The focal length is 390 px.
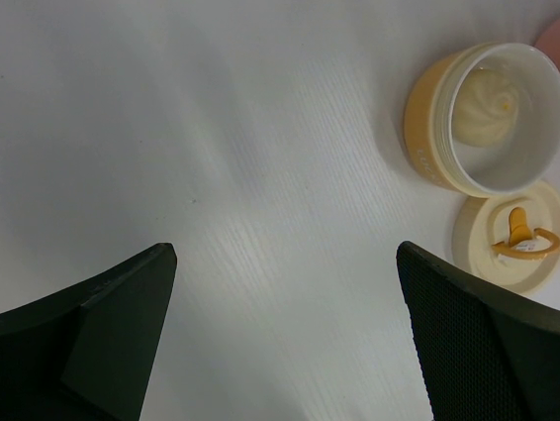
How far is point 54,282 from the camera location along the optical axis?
0.27 metres

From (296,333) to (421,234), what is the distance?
0.454 feet

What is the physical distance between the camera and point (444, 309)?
106 mm

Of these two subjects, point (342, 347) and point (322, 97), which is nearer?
point (322, 97)

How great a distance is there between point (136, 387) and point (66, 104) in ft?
0.67

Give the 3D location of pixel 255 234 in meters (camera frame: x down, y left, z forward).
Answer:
(0.018, 0.019, 0.298)

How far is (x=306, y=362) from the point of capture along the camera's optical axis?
0.33 meters

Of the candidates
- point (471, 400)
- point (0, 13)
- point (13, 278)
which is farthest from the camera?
point (13, 278)

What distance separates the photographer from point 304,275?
1.032ft

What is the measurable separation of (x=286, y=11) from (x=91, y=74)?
0.14 metres

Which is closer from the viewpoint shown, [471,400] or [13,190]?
[471,400]

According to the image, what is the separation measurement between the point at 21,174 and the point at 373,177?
25.4 cm

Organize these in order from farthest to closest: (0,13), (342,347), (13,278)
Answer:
(342,347) > (13,278) > (0,13)

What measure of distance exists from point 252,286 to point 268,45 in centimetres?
18.2

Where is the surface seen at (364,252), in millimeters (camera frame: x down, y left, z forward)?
(35, -71, 326)

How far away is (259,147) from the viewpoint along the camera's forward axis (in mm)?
287

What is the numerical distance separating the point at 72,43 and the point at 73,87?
0.091 feet

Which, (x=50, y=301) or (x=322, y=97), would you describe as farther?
(x=322, y=97)

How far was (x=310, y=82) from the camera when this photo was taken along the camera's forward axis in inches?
11.36

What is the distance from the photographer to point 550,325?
0.07m

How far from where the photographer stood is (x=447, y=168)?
28.6 cm

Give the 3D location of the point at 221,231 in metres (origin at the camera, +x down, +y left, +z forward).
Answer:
(0.015, 0.044, 0.290)

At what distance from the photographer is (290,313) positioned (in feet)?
1.04
